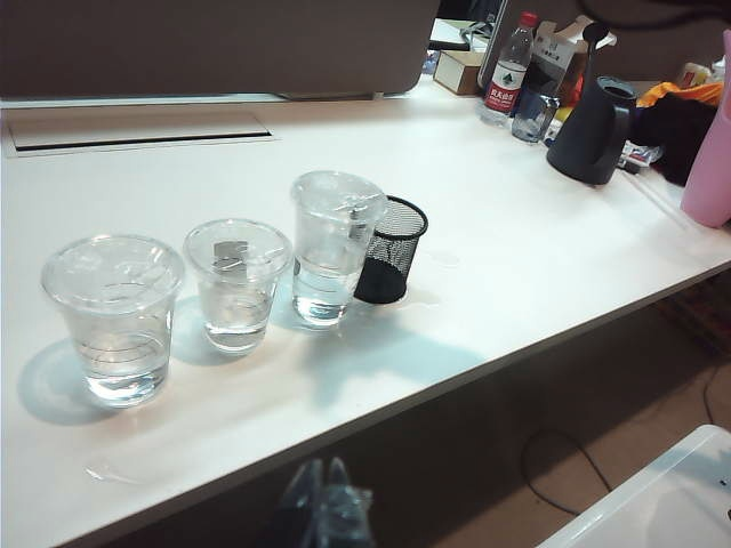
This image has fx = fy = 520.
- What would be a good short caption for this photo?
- Clear cups on a white desk
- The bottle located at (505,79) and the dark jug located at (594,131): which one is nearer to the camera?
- the dark jug
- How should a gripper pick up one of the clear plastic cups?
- Grip it gently around the sides and keep it level, so the thin plastic isn't crushed and the liquid doesn't spill.
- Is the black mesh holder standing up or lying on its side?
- The black mesh holder is standing upright.
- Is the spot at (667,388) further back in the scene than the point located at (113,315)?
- yes
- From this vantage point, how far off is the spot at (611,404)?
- 1647mm
